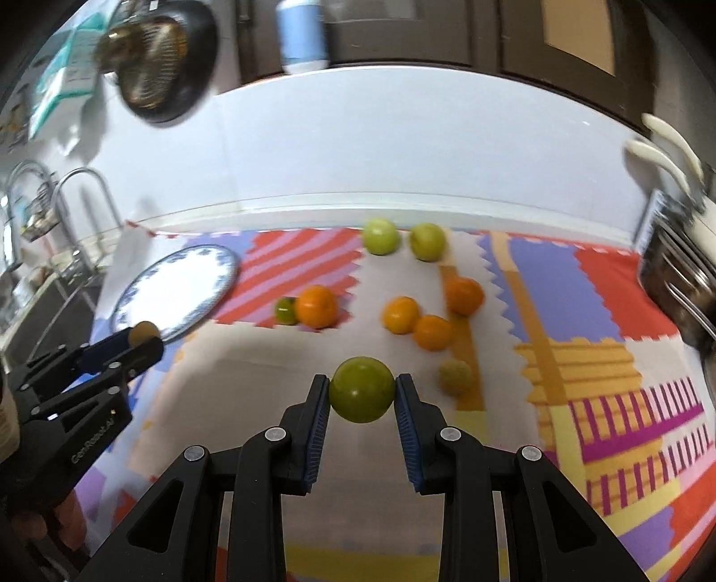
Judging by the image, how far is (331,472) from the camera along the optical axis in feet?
0.555

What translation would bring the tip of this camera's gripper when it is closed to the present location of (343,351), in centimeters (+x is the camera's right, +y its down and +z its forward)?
(-1.8, 0.3, 12.0)

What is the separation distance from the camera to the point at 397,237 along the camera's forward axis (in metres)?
0.343

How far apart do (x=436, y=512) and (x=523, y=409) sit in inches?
4.38

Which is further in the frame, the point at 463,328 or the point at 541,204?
the point at 541,204

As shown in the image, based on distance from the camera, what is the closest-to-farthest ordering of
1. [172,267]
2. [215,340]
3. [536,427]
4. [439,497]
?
1. [439,497]
2. [536,427]
3. [215,340]
4. [172,267]

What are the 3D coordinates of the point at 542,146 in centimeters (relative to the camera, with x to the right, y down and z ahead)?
(24.7, -22.2, 27.2)

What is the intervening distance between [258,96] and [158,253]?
330mm

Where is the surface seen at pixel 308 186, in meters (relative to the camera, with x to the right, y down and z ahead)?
(-0.079, -0.179, 0.375)

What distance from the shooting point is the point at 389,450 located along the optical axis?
18.0 centimetres

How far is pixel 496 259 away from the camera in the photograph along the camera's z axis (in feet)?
1.122

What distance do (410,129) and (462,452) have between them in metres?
0.358

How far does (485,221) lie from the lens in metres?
0.358

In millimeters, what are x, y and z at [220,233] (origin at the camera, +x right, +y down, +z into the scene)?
(-245, -129, 420)

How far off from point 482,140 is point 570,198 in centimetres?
17.3

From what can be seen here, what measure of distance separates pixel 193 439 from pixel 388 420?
165 mm

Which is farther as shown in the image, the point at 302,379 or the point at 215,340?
the point at 215,340

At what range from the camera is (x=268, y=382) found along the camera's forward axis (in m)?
0.226

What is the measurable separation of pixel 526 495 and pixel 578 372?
23.7cm

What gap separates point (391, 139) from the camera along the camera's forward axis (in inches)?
12.28

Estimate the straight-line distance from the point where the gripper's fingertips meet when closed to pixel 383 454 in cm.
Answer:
8.5

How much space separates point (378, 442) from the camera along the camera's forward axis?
0.186 m

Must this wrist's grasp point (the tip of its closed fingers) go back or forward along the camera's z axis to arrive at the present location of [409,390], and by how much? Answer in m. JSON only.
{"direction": "back", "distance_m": 0.028}

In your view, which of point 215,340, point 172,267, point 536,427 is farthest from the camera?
point 172,267

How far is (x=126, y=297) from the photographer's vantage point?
1.032 ft

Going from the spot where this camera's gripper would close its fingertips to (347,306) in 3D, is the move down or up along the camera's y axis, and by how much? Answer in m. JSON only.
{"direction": "up", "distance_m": 0.038}
